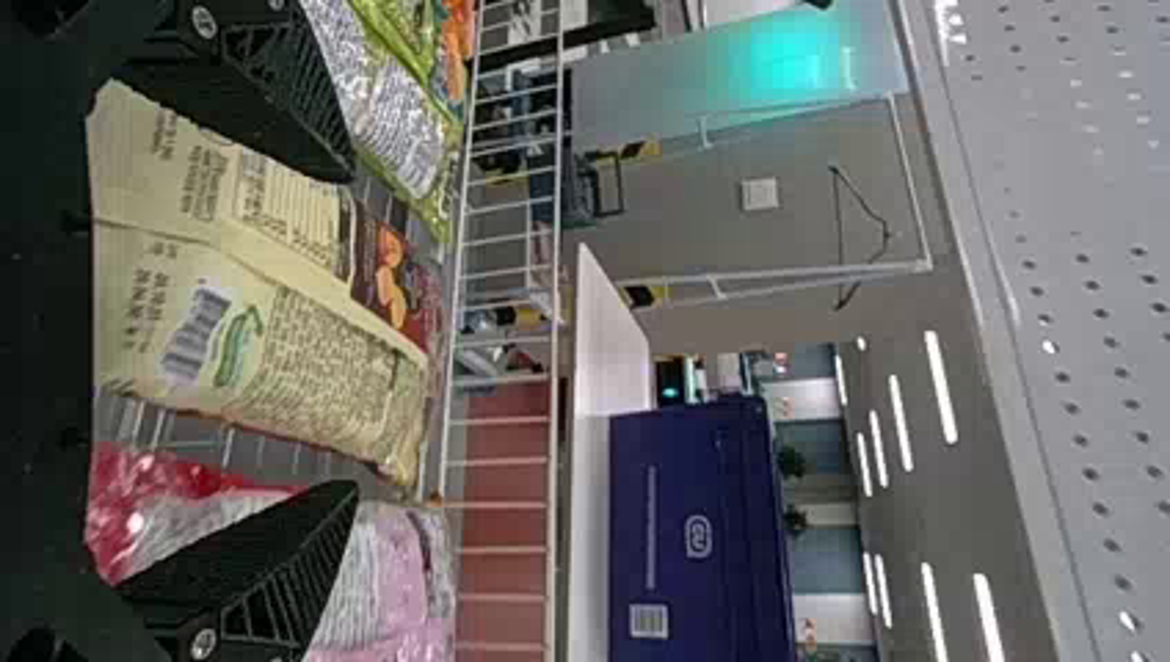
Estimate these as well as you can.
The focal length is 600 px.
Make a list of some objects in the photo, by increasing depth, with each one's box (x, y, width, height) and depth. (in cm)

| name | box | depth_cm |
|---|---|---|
| white perforated metal panel | [897, 0, 273, 662] | 34.8 |
| dark blue box | [610, 397, 187, 265] | 107.7 |
| white board | [566, 245, 88, 417] | 136.9 |

